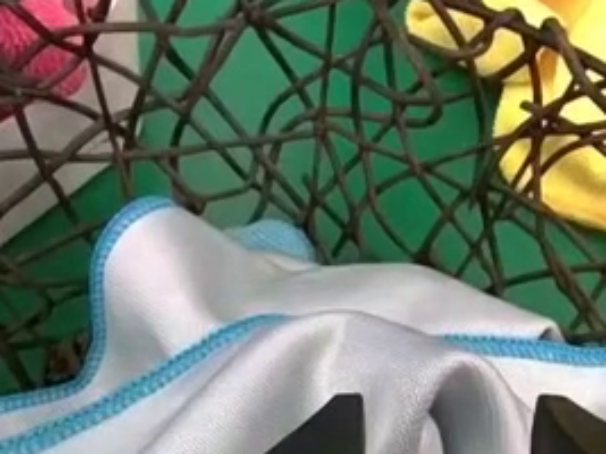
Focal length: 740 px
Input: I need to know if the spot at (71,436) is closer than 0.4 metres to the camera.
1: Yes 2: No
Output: 1
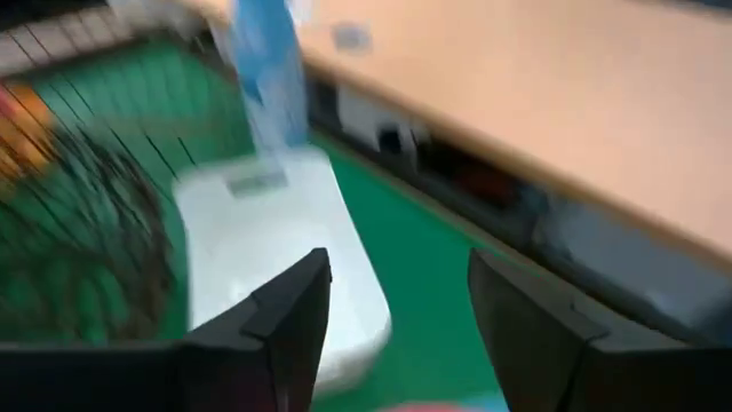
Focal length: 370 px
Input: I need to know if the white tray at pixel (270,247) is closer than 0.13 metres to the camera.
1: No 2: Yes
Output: 1
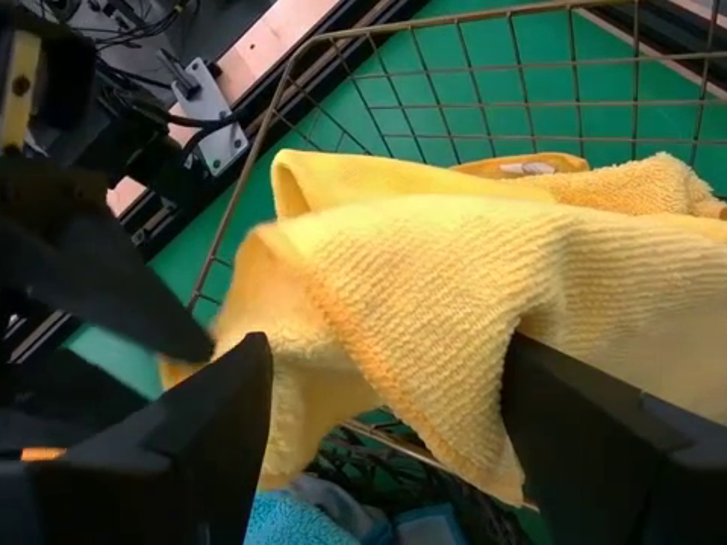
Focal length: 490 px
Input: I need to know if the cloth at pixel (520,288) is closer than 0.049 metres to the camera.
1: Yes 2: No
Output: 2
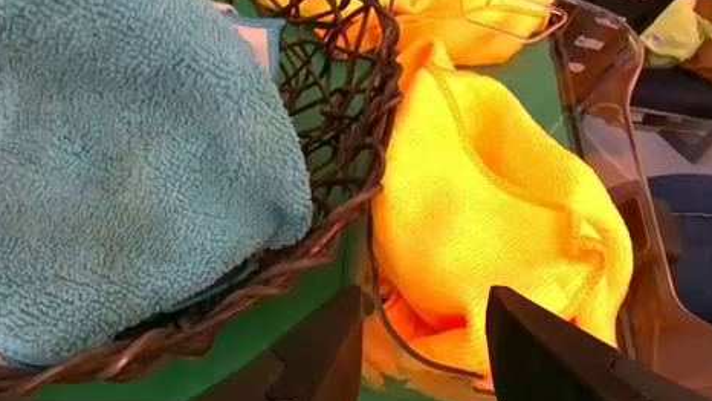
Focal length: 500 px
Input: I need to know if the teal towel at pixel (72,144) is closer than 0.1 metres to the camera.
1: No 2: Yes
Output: 1
